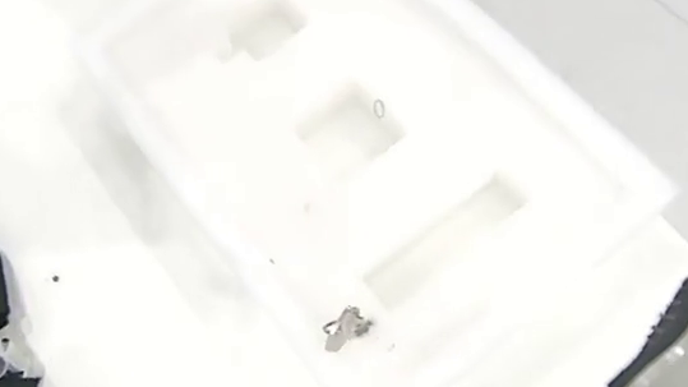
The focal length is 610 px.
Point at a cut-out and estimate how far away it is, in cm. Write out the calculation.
Position in the image: (406, 272)
Edges: (378, 296), (511, 186)
Apparent size = sqrt((511 - 378)**2 + (296 - 186)**2) = 173 px
Actual size ~ 9.5 cm
Distance = focal length * actual size / apparent size = 610 * 9.5 / 173 = 33.5 cm
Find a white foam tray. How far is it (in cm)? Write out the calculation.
Position in the image: (373, 151)
Edges: (224, 247), (504, 32)
Apparent size = sqrt((504 - 224)**2 + (247 - 32)**2) = 353 px
Actual size ~ 20.2 cm
Distance = focal length * actual size / apparent size = 610 * 20.2 / 353 = 34.9 cm
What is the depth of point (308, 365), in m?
0.309
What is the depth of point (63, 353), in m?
0.360
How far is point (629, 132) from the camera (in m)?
1.006
